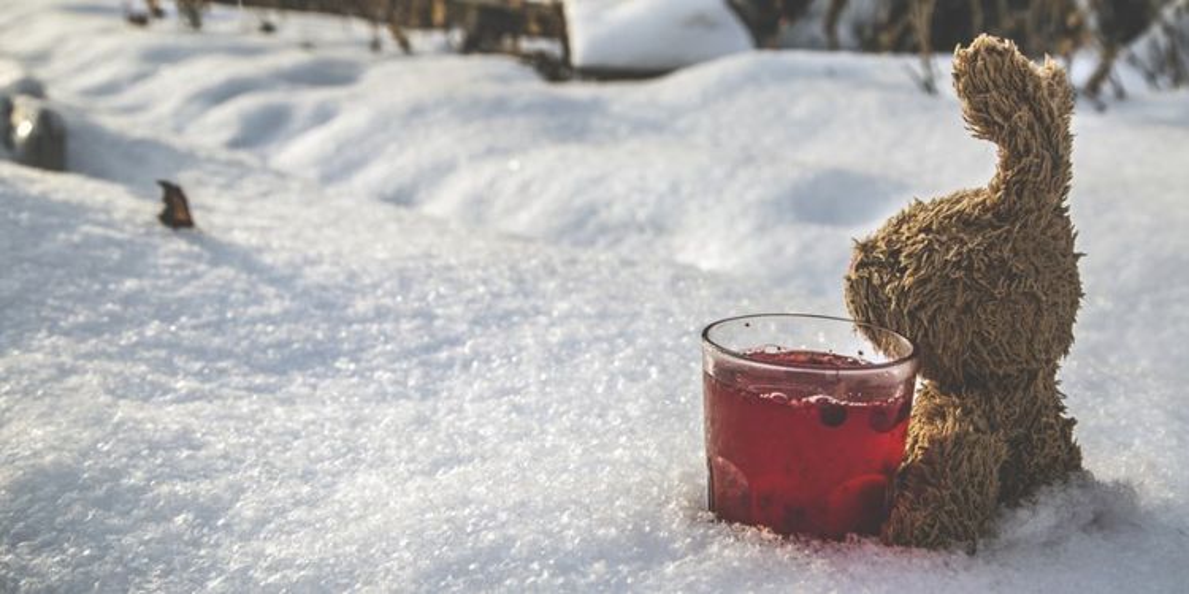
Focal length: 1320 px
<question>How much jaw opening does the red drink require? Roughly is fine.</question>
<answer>Something like 77 millimeters.</answer>
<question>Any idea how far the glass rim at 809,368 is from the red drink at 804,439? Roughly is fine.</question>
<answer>Just about 29 millimeters.</answer>
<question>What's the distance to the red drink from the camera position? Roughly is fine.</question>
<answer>I'd say 501 millimeters.</answer>
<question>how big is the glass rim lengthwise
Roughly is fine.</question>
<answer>I'd say 80 millimeters.</answer>
